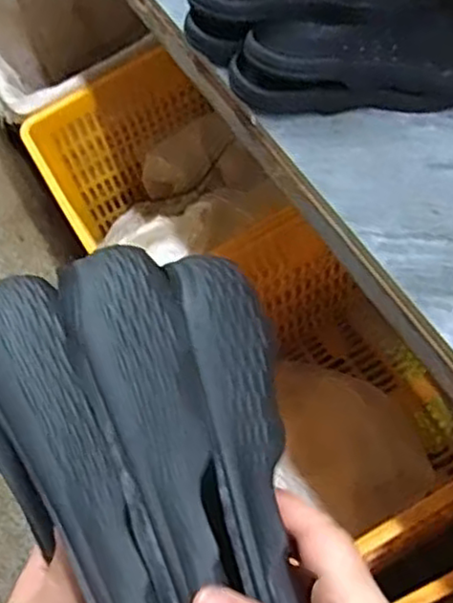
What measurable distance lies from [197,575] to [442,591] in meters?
0.672

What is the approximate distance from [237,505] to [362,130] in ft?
1.506

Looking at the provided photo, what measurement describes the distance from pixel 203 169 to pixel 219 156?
4.4 cm

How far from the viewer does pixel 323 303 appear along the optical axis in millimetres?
1377

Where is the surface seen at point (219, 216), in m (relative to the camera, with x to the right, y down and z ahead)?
(-0.014, -0.148, 1.255)

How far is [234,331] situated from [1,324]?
100 mm

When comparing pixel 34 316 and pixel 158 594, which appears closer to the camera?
pixel 158 594

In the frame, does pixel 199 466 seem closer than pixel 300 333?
Yes

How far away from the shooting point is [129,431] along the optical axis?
0.882 ft

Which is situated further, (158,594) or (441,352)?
(441,352)

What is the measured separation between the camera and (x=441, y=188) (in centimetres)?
62.6

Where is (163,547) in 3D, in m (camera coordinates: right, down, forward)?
(-0.024, 0.094, 0.259)

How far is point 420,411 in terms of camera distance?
1310 mm

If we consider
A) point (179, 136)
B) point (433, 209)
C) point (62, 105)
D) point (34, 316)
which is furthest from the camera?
point (179, 136)

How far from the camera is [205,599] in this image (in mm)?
245

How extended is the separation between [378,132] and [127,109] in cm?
84.8

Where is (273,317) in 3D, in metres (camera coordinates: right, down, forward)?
(0.084, 0.031, 1.272)

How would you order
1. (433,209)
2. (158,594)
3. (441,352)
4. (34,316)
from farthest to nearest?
(433,209), (441,352), (34,316), (158,594)

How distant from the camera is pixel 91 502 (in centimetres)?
25.7

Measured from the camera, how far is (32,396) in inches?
10.33

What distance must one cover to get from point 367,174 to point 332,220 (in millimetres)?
51

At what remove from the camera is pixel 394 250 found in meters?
0.583

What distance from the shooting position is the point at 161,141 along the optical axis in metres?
1.495
